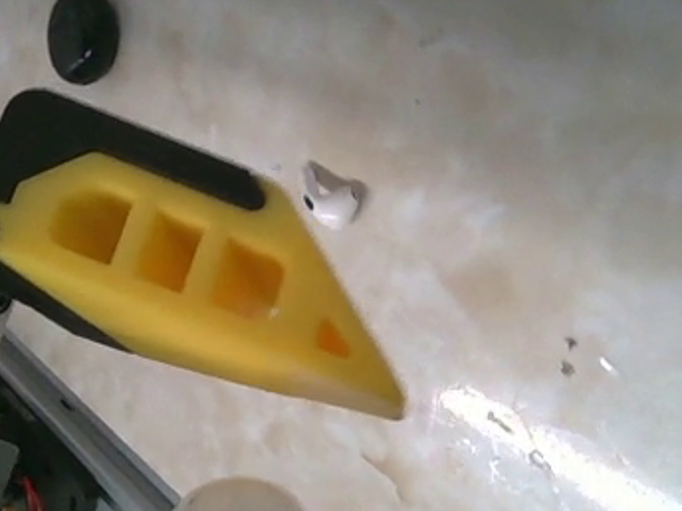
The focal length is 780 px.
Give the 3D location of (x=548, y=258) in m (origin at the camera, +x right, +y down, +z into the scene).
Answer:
(0.062, 0.001, 0.250)

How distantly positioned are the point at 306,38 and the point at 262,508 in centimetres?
25.0

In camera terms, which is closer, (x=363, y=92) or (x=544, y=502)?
(x=544, y=502)

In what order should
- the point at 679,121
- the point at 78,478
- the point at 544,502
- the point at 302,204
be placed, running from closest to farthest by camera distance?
the point at 679,121 < the point at 544,502 < the point at 302,204 < the point at 78,478

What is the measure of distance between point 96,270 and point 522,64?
181 millimetres

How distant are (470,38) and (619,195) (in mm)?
71

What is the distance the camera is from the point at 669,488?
0.747 feet

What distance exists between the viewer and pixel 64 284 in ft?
0.353

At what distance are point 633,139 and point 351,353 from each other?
152mm

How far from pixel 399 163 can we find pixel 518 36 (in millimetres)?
57

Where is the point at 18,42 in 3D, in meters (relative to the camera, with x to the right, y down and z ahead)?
(-0.201, -0.133, 0.473)

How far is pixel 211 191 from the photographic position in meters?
0.115

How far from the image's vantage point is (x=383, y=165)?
0.950 ft

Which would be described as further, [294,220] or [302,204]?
[302,204]

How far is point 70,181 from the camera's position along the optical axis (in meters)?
0.113

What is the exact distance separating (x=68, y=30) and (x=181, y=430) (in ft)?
0.697

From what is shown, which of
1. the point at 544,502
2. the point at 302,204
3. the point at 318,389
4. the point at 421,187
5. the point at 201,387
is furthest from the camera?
the point at 201,387

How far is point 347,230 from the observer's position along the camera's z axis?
0.992ft

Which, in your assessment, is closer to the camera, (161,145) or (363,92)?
(161,145)

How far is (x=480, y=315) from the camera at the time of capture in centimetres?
26.6

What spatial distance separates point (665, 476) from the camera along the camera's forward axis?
228 mm

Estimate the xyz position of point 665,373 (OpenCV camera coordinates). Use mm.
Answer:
(89, 33, 228)

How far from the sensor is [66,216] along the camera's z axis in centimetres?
11.2
